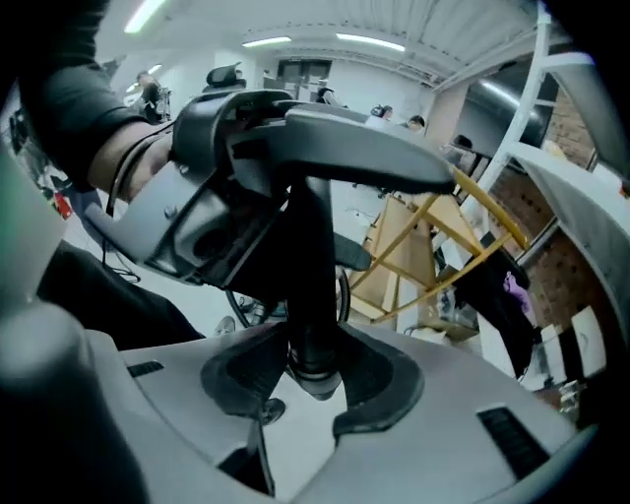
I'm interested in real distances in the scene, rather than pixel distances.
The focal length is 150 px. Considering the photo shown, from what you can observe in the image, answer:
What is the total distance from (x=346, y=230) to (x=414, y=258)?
30.54 inches

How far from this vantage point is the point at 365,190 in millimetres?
1997

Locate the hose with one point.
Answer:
(313, 286)

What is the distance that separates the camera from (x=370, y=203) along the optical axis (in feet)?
5.697

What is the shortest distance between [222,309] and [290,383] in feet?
1.638

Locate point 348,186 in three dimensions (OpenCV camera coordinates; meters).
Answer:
(0.515, -0.885, 1.967)

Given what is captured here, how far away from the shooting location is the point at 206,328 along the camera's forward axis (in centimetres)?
61.3

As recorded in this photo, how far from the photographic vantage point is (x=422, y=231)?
2.290ft

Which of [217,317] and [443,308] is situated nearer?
[443,308]

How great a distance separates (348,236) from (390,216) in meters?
0.509

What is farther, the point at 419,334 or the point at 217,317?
the point at 217,317

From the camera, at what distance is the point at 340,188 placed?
1.869m

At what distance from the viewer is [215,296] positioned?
731mm

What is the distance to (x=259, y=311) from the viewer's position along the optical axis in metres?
0.484

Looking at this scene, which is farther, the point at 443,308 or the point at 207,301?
the point at 207,301

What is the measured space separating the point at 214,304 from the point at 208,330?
14.1cm

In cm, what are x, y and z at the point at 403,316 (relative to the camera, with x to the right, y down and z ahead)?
(45.8, 33.7, 64.8)

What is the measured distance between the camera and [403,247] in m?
0.583
